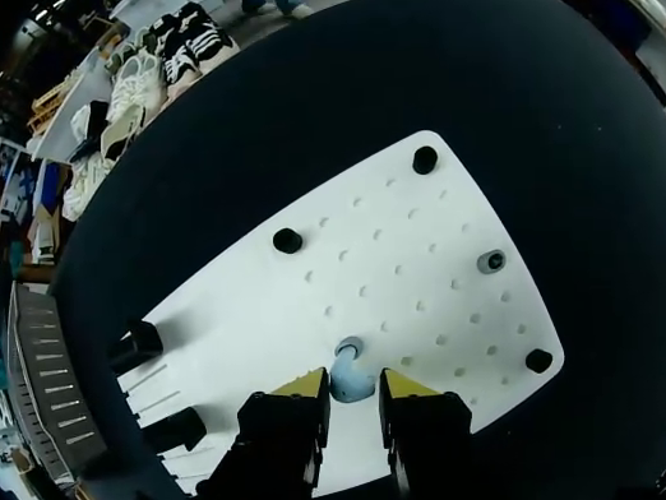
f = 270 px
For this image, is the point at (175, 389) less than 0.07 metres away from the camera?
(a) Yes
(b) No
b
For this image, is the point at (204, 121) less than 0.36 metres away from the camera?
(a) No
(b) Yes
b
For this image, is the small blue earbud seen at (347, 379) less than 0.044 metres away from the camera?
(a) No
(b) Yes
a
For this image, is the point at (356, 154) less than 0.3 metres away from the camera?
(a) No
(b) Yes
b
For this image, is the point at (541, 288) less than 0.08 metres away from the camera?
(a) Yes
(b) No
b
